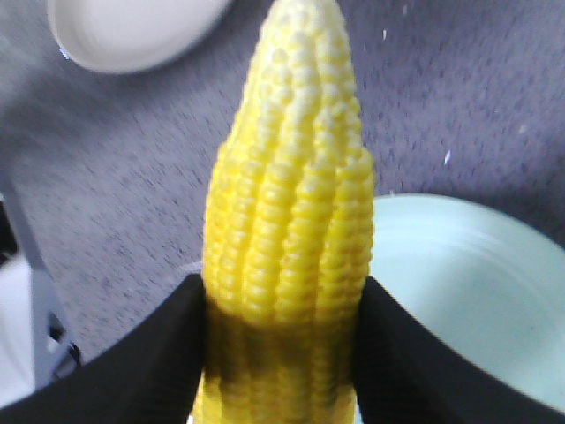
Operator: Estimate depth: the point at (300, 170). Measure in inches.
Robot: Its depth is about 3.5 inches.
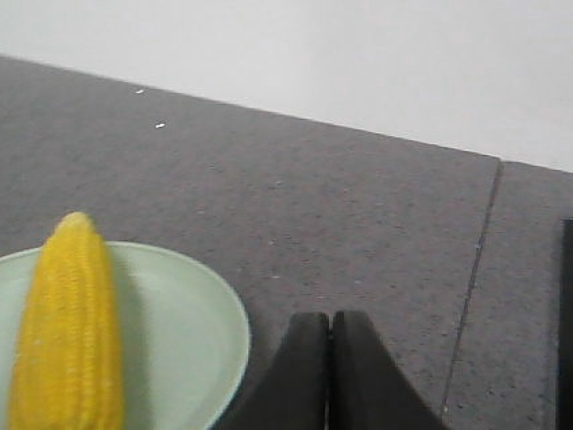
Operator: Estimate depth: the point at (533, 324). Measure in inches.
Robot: Its depth is about 17.3 inches.
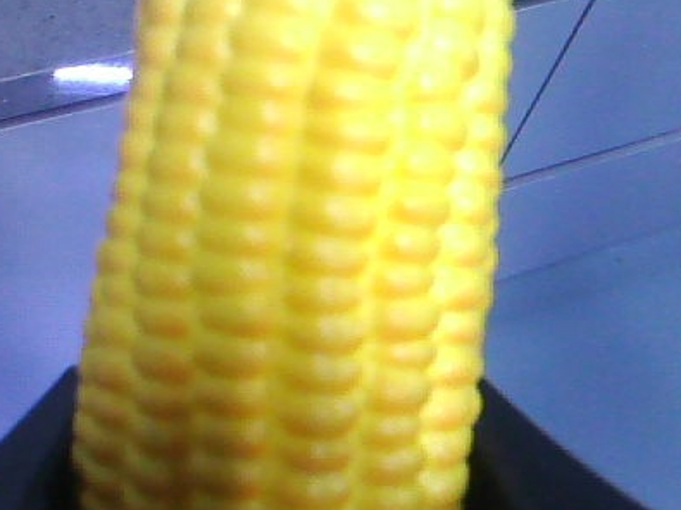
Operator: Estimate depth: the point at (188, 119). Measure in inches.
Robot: Its depth is about 3.4 inches.
